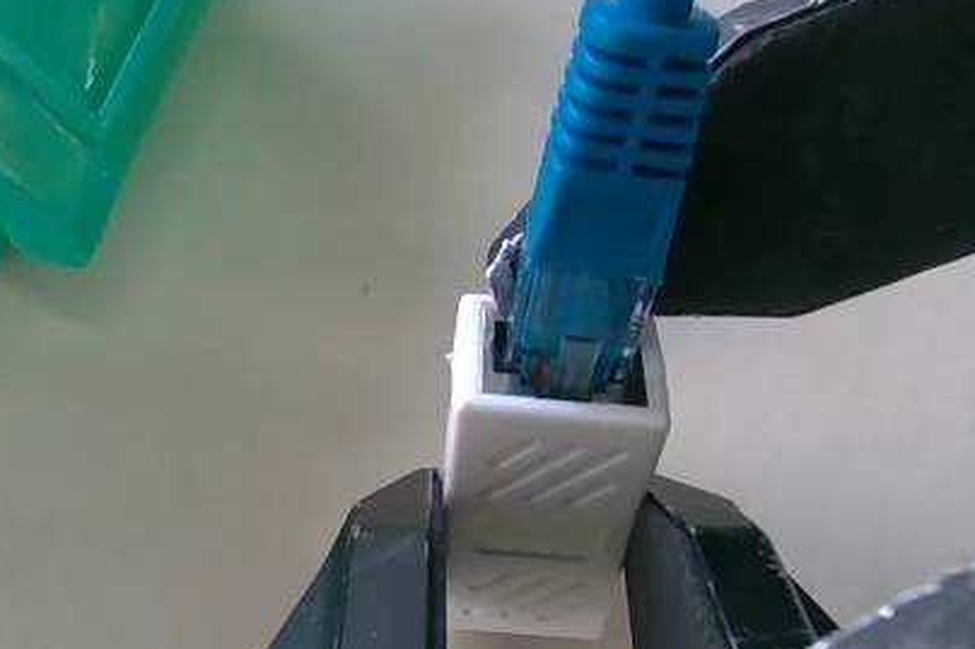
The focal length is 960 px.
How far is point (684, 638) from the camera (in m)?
0.076
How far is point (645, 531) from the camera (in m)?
0.091
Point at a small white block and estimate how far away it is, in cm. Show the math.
Location: (546, 476)
Opposite edges: (444, 460), (651, 475)
Size in pixels = sqrt((651 - 444)**2 + (475 - 460)**2) = 208 px
True size ~ 1.9 cm
Distance = focal length * true size / size in pixels = 960 * 1.9 / 208 = 8.8 cm
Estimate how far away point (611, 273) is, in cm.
7.4
